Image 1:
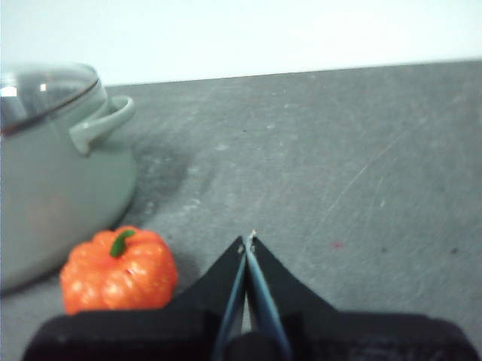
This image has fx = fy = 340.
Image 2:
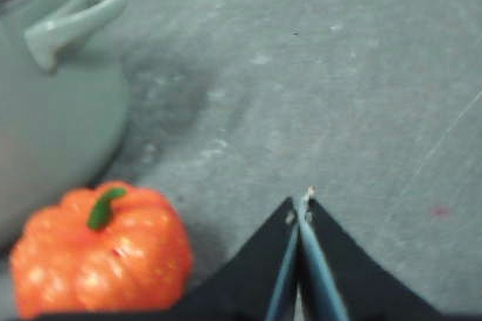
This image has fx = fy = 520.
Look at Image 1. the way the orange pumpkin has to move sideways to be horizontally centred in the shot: right.
